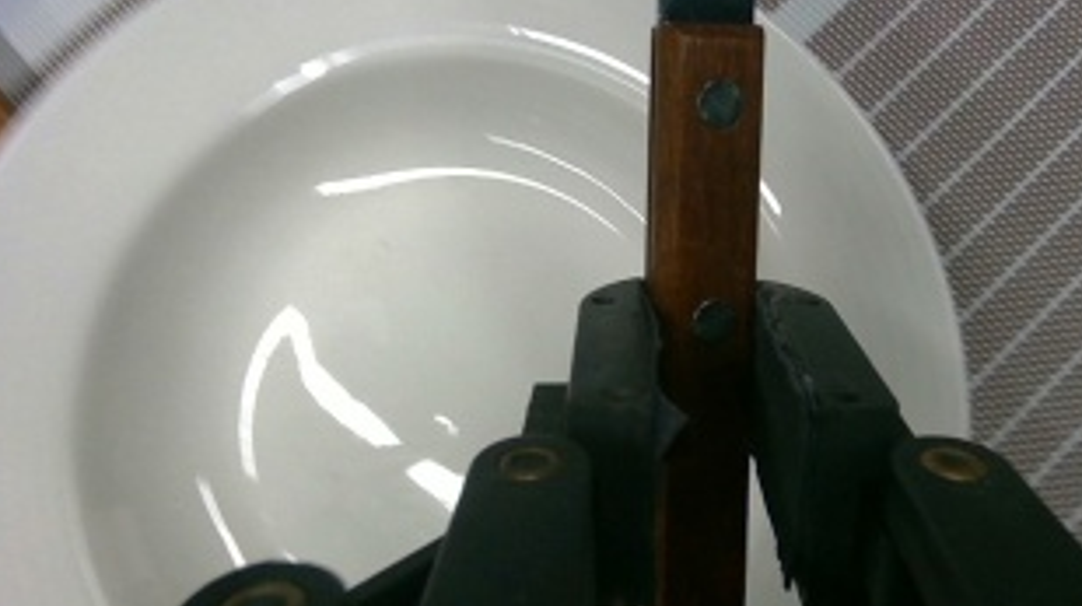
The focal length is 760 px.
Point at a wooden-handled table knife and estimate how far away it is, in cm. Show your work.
Position in the image: (702, 194)
Edges: (651, 290), (756, 293)
Apparent size = √((756 - 651)² + (293 - 290)²) = 105 px
Real size ≈ 1.3 cm
Distance from the camera = focal length · real size / apparent size = 760 · 1.3 / 105 = 9.4 cm
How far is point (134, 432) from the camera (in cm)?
16.7
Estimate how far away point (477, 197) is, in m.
0.180
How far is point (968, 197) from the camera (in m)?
0.186
